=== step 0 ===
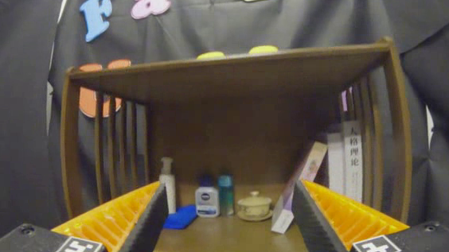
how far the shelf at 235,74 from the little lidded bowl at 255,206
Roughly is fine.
~0.37 m

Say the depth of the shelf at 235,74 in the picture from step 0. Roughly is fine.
~0.42 m

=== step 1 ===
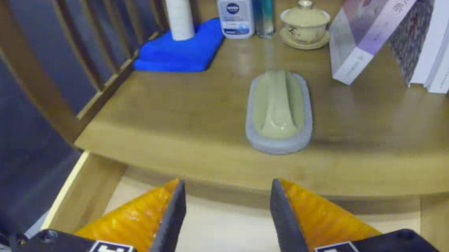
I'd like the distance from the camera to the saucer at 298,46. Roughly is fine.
~0.39 m

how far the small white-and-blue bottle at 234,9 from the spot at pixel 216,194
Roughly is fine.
~0.35 m

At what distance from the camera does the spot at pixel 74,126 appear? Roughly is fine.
~0.32 m

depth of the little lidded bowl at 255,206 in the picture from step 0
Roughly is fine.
~0.59 m

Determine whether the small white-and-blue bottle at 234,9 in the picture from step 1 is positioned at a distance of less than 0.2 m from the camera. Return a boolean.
false

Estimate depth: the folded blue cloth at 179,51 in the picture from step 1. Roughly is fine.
~0.41 m

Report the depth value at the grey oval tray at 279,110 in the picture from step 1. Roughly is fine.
~0.26 m

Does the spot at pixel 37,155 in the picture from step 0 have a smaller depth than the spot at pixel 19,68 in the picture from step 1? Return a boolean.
false

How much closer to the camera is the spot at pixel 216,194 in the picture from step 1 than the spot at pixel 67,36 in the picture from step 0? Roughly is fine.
0.76 m

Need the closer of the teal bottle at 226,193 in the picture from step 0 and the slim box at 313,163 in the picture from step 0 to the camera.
the slim box

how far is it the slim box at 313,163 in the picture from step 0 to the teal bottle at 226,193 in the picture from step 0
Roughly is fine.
~0.27 m

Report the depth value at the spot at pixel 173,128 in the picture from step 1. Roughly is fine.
~0.32 m

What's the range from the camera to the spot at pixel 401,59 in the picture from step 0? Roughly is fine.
~0.84 m

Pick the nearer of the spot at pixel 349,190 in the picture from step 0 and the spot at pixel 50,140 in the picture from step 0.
the spot at pixel 349,190 in the picture from step 0

